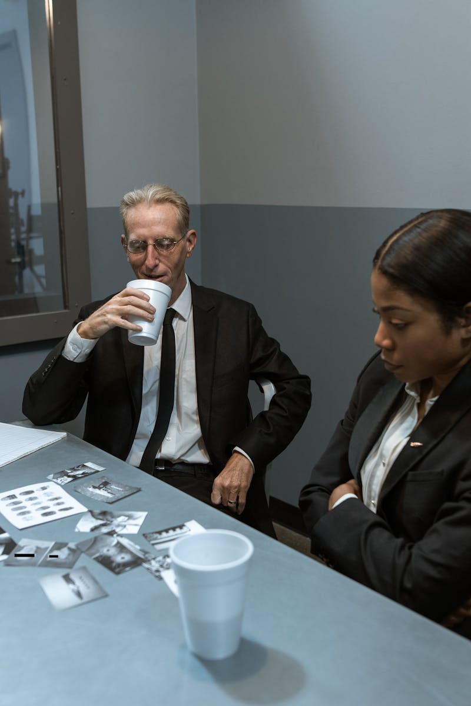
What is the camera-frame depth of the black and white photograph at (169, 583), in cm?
108.6
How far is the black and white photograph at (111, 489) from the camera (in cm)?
143.9
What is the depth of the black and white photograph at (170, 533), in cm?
123.3
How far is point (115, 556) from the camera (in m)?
1.178
